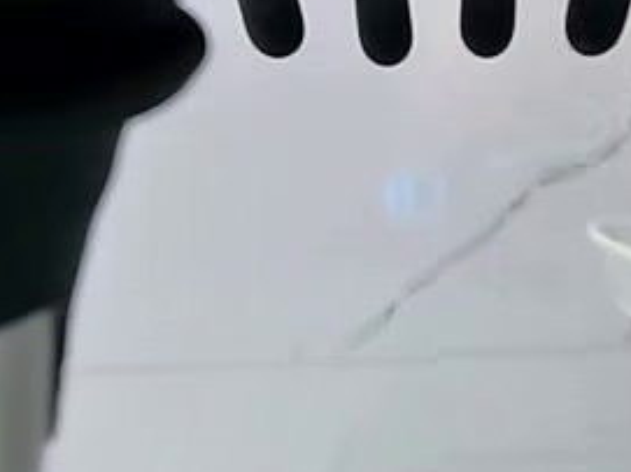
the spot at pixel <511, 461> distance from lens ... 55.1 cm
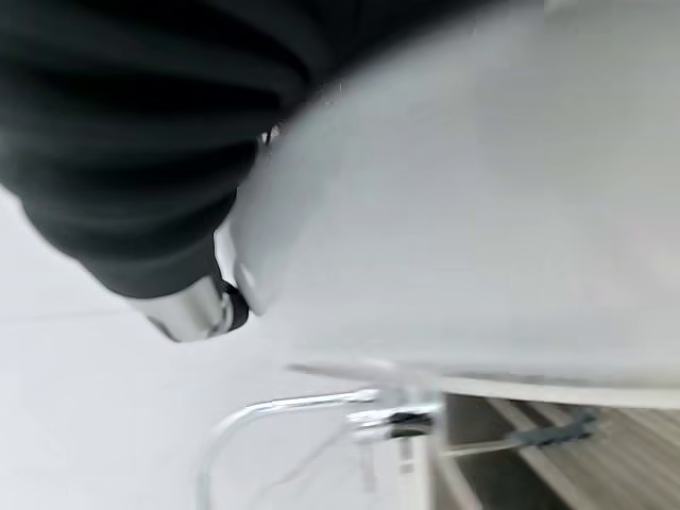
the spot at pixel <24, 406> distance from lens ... 39.9 cm
